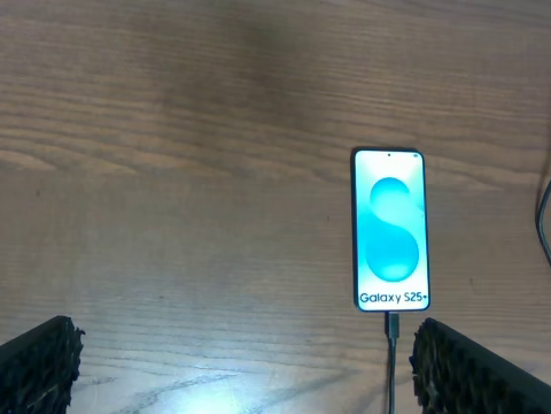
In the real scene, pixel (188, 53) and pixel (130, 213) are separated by 16.5 centimeters, point to point.
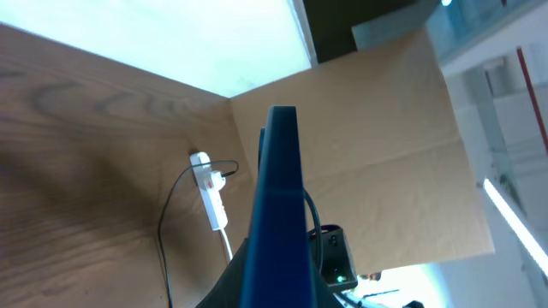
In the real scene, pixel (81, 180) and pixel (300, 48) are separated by 64.2 centimeters, point to point.
